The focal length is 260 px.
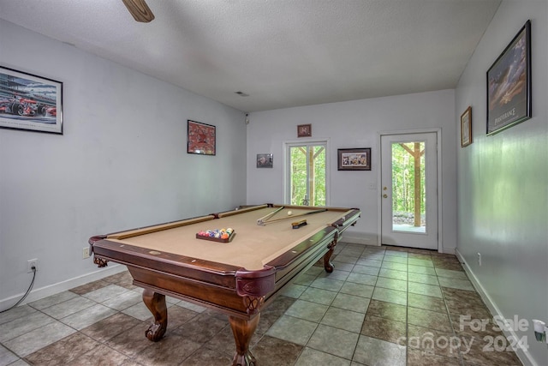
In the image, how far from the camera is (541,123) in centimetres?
141

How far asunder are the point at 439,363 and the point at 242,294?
1.43 metres

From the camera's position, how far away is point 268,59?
2992mm

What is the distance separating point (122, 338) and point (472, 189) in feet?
11.9

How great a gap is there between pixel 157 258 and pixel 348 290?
2075 millimetres

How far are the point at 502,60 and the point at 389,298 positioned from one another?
221cm

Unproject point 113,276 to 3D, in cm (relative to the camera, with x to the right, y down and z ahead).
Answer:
(-193, 112, 312)

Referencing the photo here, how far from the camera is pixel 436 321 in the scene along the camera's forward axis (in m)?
2.11

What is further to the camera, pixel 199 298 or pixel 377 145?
pixel 377 145

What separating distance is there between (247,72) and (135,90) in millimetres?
1453

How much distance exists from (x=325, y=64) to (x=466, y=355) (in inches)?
118

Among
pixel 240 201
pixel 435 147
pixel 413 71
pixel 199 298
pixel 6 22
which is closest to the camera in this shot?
pixel 199 298

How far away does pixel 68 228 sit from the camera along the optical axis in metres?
2.73

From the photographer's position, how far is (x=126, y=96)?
3.24 metres

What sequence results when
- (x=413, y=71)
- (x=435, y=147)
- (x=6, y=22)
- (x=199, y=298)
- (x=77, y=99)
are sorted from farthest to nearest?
(x=435, y=147)
(x=413, y=71)
(x=77, y=99)
(x=6, y=22)
(x=199, y=298)

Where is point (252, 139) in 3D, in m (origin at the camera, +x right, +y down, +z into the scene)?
(-0.46, -0.93, 5.51)

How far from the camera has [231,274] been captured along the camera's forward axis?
1.17 m

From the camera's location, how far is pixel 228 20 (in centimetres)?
222

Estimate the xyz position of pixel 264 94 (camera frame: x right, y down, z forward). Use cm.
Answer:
(-16, -147, 431)

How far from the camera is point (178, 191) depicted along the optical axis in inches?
155

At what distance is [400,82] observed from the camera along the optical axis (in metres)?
3.73

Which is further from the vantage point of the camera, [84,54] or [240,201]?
[240,201]

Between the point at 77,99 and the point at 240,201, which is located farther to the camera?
the point at 240,201
